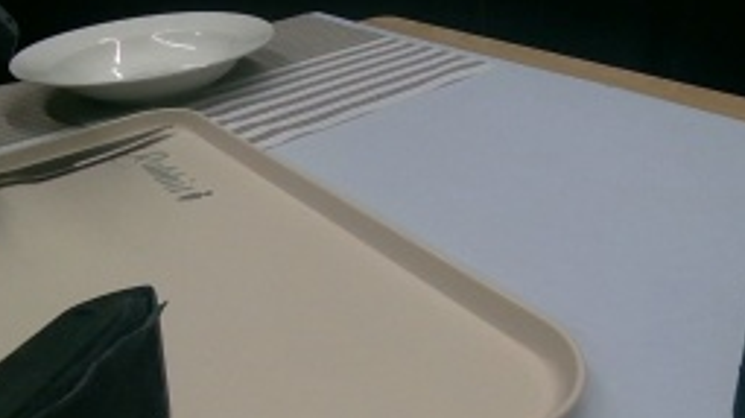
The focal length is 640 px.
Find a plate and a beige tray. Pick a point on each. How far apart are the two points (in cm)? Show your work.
Plate: pixel (141, 57), depth ≈ 57.7 cm
Beige tray: pixel (369, 378), depth ≈ 24.0 cm
Difference across the image ≈ 32.2 cm
Depth difference = 57.7 - 24.0 = 33.7 cm
Total distance = sqrt(difference across the image^2 + depth difference^2) = sqrt(32.2^2 + 33.7^2) = 46.6 cm
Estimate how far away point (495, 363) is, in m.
0.243
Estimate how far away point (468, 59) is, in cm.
56.5
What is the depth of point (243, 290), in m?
0.290
